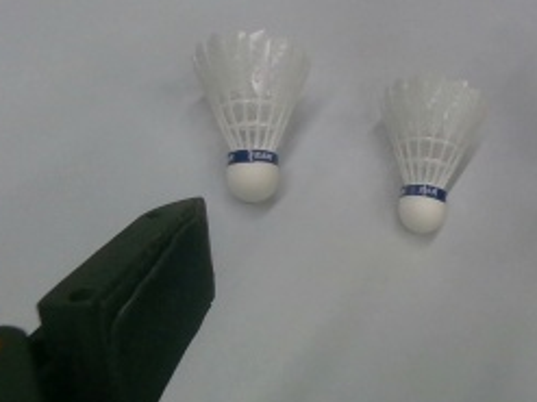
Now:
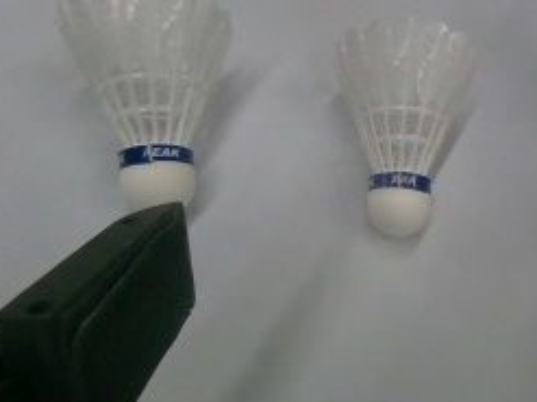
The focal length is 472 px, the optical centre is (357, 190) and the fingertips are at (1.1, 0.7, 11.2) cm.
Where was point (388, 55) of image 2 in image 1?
[423, 100]
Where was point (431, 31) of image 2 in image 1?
[456, 86]
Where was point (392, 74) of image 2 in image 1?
[425, 115]
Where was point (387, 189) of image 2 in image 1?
[415, 197]
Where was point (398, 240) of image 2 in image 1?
[419, 235]
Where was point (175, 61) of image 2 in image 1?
[275, 93]
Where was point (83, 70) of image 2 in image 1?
[207, 92]
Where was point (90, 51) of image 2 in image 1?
[218, 80]
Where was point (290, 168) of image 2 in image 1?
[342, 175]
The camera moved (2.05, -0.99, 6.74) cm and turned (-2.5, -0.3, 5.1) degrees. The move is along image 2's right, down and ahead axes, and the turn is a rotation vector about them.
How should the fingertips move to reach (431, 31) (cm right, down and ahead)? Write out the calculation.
In image 1: (456, 86)
Lens distortion: small
Corrected for the turn = (456, 86) rotated by (2.5, 0.3, -5.1) degrees = (449, 55)
Disparity in y = 55 - 31 = 24 px
Pixels from centre = 55 - 190 = -135 px
Depth = (focal length * move down - pixels from centre * move ahead) / disparity = (472 * (-0.99) - (-135) * 6.74) / 24 = (-467.28 - (-909.9)) / 24 = 442.62 / 24 = 18.4 cm
Right of the camera = (x - centre x) * depth / focal length = (431 - 357) * 18.4 / 472 = 2.9 cm
Down from the camera = (y - centre y) * depth / focal length = (31 - 190) * 18.4 / 472 = -6.2 cm
Offset = (right, down, depth) - fingertips = (2.9, -6.2, 18.4) - (1.1, 0.7, 11.2) = (1.8, -6.9, 7.2) cm
Between the fingers? no
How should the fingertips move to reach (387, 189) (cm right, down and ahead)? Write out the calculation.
In image 1: (415, 197)
Lens distortion: small
Corrected for the turn = (415, 197) rotated by (2.5, 0.3, -5.1) degrees = (417, 171)
Disparity in x = 417 - 387 = 30 px
Pixels from centre = 417 - 357 = 60 px
Depth = (focal length * move right - pixels from centre * move ahead) / disparity = (472 * 2.05 - 60 * 6.74) / 30 = (967.6 - 404.4) / 30 = 563.2 / 30 = 18.8 cm
Right of the camera = (x - centre x) * depth / focal length = (387 - 357) * 18.8 / 472 = 1.2 cm
Down from the camera = (y - centre y) * depth / focal length = (189 - 190) * 18.8 / 472 = 0.0 cm
Offset = (right, down, depth) - fingertips = (1.2, 0.0, 18.8) - (1.1, 0.7, 11.2) = (0.1, -0.7, 7.6) cm
Between the fingers? no
